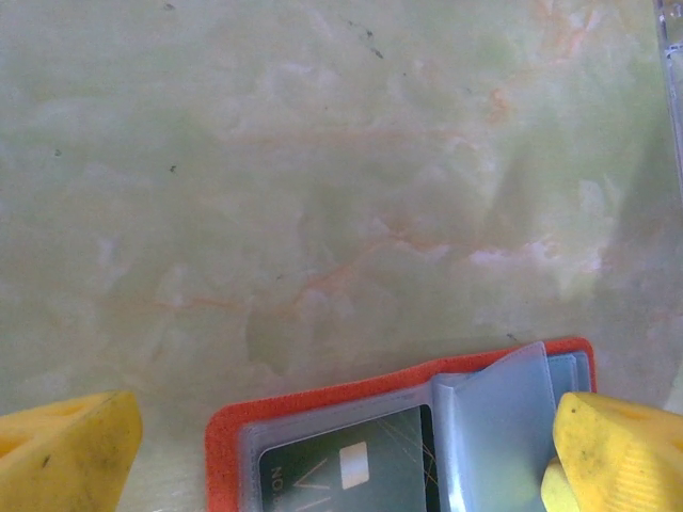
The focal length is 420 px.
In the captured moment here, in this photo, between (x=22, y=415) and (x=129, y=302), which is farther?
(x=129, y=302)

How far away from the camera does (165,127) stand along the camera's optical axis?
4.69 inches

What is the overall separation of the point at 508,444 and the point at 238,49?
156 mm

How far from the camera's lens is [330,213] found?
0.440 feet

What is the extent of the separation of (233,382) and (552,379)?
0.115 metres

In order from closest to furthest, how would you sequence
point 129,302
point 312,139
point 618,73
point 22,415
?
point 22,415 < point 129,302 < point 312,139 < point 618,73

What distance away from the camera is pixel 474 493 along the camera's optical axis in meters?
0.137

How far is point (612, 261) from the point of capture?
0.175 m

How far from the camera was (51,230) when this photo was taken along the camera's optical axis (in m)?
0.108

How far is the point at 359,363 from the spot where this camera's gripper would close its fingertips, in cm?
4.0

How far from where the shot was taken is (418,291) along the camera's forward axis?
0.143 metres

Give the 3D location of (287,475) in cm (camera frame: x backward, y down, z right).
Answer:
(-11.8, 6.2, -1.5)

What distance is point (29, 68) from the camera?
4.28 inches

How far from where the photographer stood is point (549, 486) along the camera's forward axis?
0.145m

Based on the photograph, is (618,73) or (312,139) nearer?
(312,139)

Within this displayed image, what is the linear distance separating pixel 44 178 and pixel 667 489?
14.6 cm

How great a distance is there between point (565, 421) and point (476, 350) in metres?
0.060

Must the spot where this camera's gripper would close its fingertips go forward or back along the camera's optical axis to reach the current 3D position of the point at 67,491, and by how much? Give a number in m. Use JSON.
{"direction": "back", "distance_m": 0.023}

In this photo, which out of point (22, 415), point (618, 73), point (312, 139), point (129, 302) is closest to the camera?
point (22, 415)

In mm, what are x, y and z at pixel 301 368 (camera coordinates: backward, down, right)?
(-128, 35, -12)

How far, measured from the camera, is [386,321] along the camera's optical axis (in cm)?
13.9

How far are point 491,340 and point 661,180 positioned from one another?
116 millimetres

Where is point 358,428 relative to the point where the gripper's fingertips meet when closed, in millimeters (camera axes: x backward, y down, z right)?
(-30, 22, 4)

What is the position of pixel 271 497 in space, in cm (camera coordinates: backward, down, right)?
(-11.7, 6.8, -2.0)

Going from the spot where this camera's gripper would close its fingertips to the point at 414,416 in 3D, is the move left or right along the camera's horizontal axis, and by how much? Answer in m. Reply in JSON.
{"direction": "right", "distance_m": 0.022}
